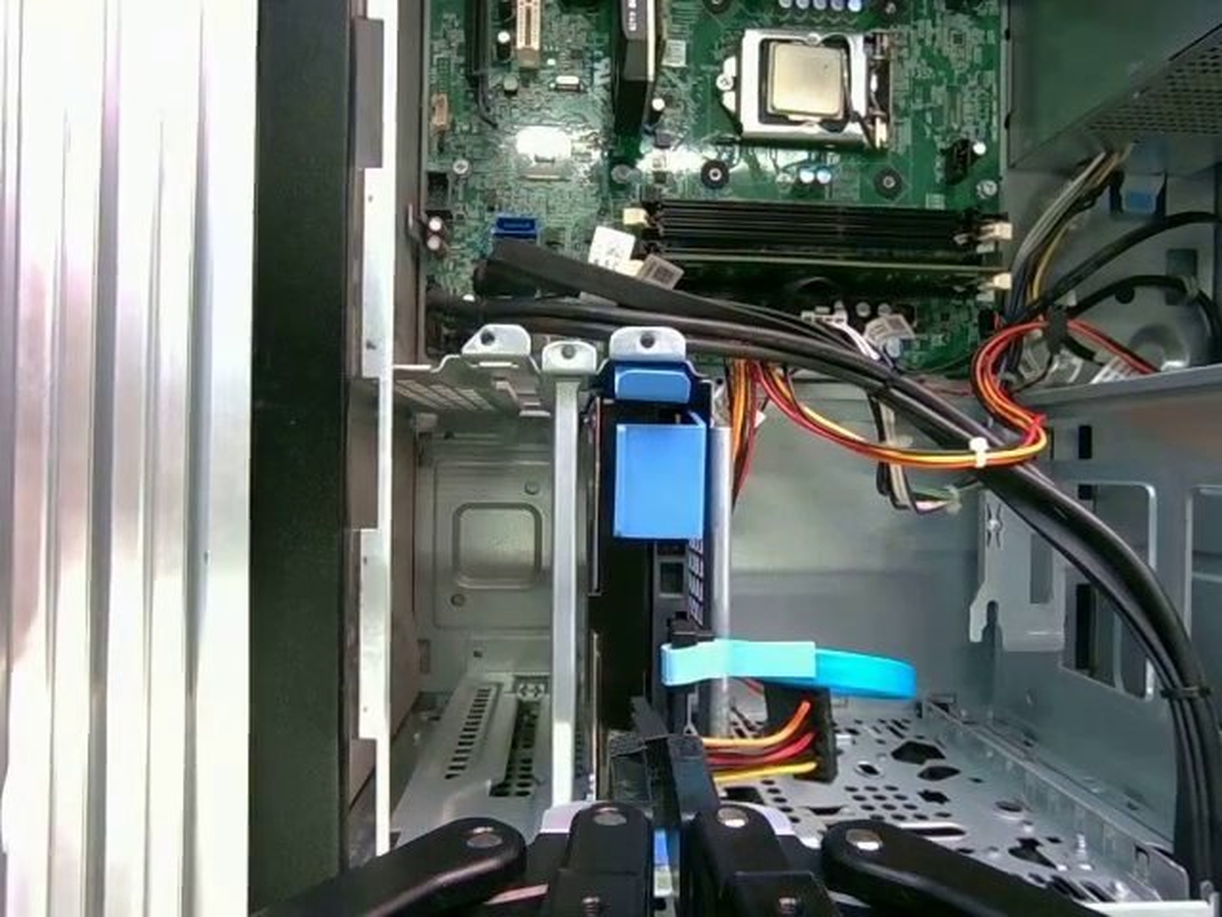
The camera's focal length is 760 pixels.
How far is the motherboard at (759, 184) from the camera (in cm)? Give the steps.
Real span ≈ 24.1 cm
Opposite edges: (426, 184), (999, 184)
Span in pixels = 999 − 426 = 573 px
Distance = focal length × real span ÷ span in pixels = 760 × 24.1 ÷ 573 = 32.0 cm
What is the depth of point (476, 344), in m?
0.169
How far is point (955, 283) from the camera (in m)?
0.307
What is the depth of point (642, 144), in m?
0.312
